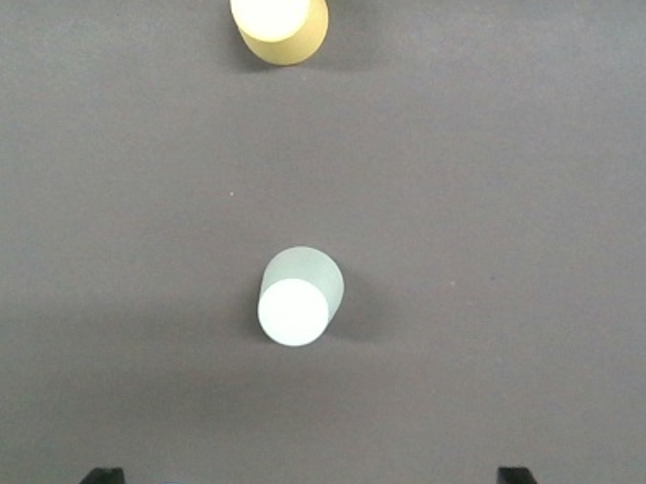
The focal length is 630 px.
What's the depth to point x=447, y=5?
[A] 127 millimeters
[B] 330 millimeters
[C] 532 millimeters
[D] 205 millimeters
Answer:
[C] 532 millimeters
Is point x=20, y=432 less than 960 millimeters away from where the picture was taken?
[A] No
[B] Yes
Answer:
[B] Yes
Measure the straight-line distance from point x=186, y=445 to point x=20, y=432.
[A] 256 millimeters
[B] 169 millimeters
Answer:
[B] 169 millimeters
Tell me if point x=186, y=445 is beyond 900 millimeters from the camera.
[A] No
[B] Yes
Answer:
[A] No
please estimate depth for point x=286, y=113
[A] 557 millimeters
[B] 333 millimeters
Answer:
[A] 557 millimeters
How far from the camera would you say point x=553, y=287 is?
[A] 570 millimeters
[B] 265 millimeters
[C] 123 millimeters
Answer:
[A] 570 millimeters
